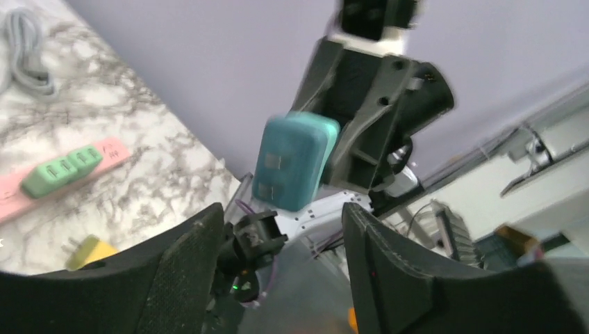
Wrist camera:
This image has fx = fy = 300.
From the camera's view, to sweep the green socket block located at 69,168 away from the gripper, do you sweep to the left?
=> Yes
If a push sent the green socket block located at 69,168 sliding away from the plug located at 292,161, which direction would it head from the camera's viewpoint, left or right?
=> Left
